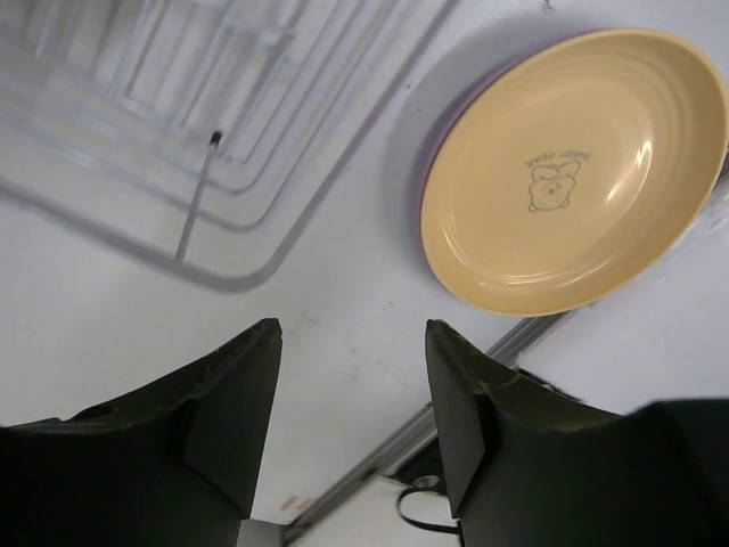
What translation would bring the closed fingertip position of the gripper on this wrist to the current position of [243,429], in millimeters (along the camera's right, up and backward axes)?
(-24, -19, 44)

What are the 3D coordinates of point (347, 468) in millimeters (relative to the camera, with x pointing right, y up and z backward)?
(-22, -207, -487)

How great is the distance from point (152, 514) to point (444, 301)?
31.6 centimetres

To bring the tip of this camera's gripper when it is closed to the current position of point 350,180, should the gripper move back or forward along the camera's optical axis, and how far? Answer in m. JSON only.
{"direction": "forward", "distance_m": 0.141}

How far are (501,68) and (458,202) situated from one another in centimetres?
8.3

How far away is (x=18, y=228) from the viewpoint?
0.889 ft

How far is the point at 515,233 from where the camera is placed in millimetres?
321

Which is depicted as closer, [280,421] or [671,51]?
[671,51]

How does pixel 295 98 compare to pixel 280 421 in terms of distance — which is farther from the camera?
pixel 280 421

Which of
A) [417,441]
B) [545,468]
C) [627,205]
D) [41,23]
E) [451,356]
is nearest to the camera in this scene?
[545,468]

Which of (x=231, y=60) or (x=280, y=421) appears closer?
(x=231, y=60)

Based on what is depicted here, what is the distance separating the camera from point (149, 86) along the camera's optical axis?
0.781 ft

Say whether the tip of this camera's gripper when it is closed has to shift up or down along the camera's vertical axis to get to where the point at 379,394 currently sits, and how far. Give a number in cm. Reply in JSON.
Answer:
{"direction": "down", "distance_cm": 9.2}

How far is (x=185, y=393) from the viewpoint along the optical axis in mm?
84

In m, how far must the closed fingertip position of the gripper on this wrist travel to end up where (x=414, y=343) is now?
0.247

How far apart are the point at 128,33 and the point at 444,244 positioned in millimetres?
216

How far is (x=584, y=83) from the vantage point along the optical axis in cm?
26.1

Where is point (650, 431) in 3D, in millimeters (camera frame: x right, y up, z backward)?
(22, -12, -35)

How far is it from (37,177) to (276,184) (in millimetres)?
136

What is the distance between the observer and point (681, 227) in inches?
12.30

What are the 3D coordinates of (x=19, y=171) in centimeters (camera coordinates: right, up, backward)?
(-19.9, 6.2, -25.2)

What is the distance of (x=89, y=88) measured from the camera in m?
0.234

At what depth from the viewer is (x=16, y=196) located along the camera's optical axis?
10.24 inches

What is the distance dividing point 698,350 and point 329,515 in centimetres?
45.3

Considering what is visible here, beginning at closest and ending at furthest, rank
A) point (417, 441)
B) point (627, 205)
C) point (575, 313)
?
point (627, 205) < point (575, 313) < point (417, 441)

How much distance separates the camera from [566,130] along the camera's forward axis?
280 mm

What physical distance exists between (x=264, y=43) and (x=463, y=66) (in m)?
0.114
